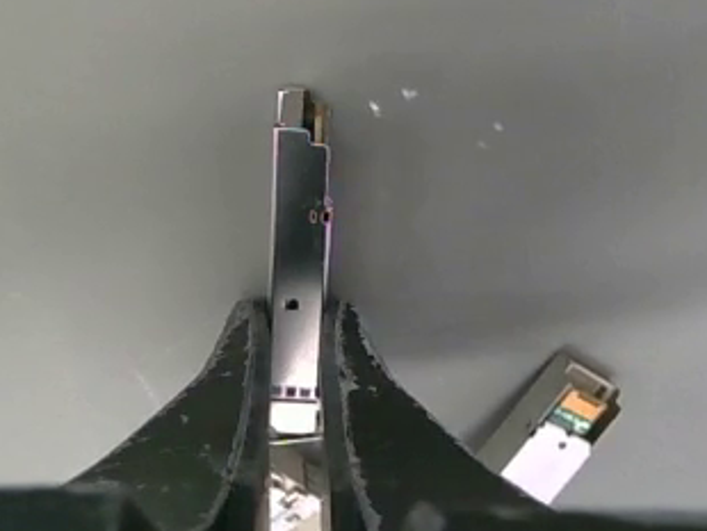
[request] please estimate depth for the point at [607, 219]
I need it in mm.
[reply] 145 mm.
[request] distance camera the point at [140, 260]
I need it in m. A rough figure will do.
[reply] The point at [140, 260] sits about 0.14 m away.
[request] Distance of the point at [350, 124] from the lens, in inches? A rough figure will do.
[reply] Roughly 5 in from the viewpoint.
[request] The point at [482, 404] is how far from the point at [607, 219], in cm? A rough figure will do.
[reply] I'd say 4 cm.
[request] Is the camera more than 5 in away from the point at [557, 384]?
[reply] Yes
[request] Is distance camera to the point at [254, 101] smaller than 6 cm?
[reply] No
